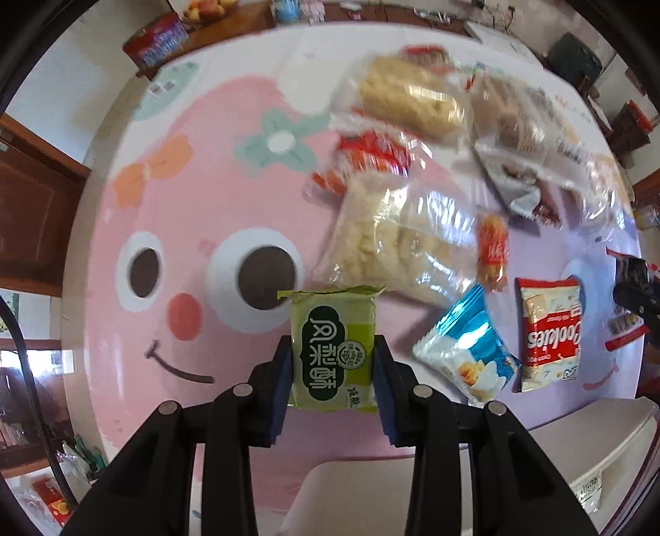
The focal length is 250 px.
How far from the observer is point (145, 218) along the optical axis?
17.2 centimetres

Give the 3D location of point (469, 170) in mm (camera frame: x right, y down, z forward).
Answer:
(103, -80, 152)

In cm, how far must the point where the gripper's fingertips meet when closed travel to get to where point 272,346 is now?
3.8

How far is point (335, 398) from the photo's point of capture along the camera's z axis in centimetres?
10.4

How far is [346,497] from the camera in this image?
0.125 meters

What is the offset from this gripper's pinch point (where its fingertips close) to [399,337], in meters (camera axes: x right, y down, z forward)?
(0.042, -0.001, 0.011)

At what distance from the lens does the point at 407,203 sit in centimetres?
12.0

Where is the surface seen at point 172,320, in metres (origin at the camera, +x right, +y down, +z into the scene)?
(-0.113, 0.029, 0.157)

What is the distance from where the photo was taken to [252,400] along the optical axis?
73 mm

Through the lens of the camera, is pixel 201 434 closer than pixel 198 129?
Yes

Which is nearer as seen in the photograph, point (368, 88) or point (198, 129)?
point (368, 88)

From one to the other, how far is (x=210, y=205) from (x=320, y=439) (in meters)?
0.177

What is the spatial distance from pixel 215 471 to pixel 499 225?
176 millimetres

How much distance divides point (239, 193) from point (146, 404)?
18.6 cm

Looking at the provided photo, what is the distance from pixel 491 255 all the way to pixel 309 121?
6.30 inches

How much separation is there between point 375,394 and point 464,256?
89 mm

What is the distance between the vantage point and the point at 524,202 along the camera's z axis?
0.406 feet

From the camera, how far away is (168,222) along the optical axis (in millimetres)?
169

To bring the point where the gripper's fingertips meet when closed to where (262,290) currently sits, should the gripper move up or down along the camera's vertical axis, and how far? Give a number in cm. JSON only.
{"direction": "up", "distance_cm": 2.8}

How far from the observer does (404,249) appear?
4.78 inches

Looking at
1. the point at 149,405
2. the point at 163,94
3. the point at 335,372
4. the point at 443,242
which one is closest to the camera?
the point at 335,372

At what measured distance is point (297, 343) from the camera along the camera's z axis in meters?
0.107

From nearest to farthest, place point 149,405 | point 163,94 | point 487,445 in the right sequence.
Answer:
point 487,445 → point 149,405 → point 163,94

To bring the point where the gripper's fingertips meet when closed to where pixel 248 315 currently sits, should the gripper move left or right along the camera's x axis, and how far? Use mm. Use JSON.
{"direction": "left", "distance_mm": 50}

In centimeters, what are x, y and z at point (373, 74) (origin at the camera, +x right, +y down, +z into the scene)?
(3.3, -15.0, 13.9)

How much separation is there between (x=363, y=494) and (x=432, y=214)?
18.1 cm

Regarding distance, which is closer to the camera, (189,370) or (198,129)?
(189,370)
